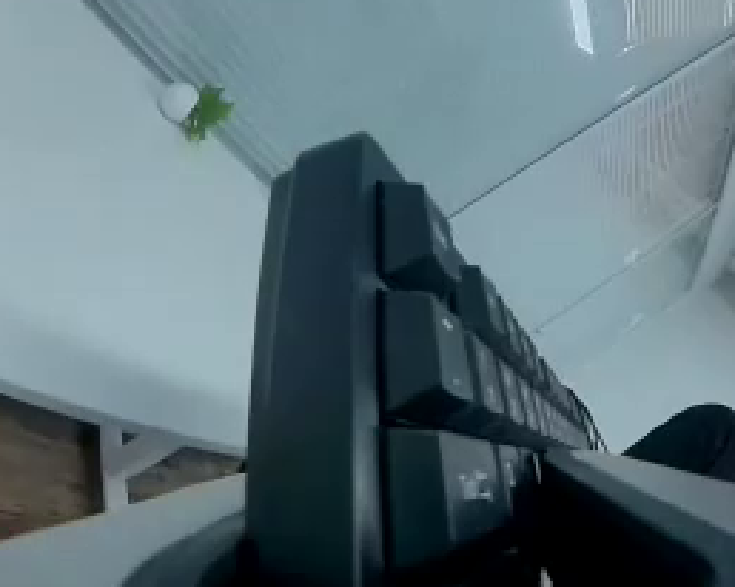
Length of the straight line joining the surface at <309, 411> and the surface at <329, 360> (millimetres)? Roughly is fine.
10 millimeters
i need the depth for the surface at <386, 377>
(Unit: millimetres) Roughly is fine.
78 millimeters
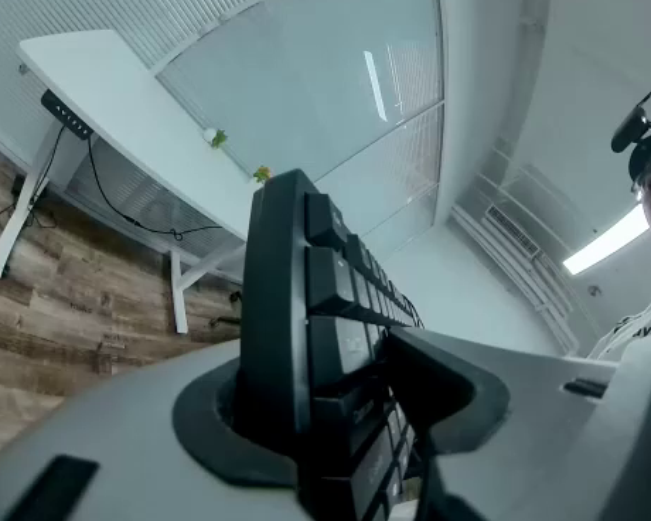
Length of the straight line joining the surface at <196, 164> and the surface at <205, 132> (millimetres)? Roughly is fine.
104 millimeters
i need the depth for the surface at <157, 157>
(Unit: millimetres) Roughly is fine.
257 millimeters
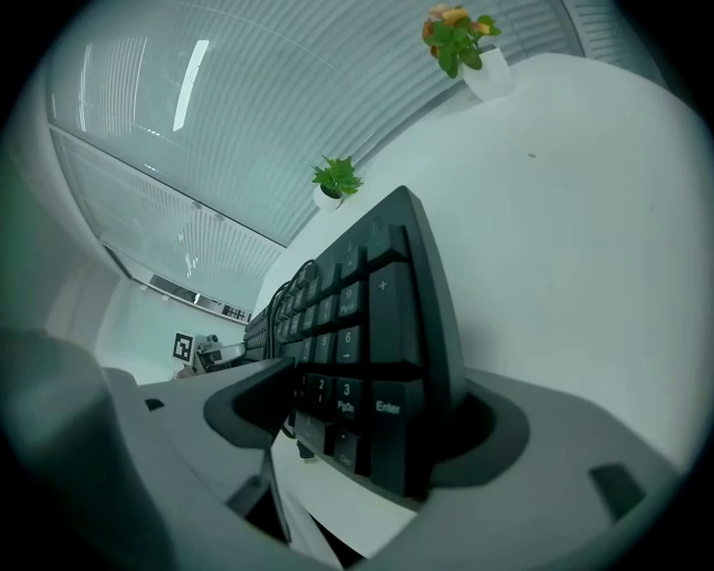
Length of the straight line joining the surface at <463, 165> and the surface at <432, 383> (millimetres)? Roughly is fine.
202 millimeters
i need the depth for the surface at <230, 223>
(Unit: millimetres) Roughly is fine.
514 millimeters
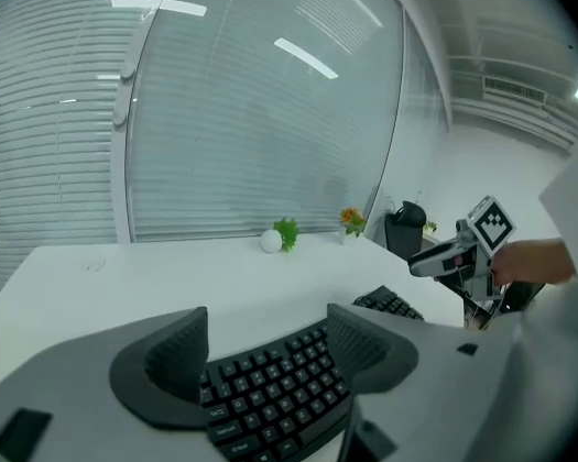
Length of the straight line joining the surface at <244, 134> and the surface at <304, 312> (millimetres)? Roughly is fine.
445 millimeters
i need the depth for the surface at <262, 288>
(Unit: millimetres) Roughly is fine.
339 millimeters
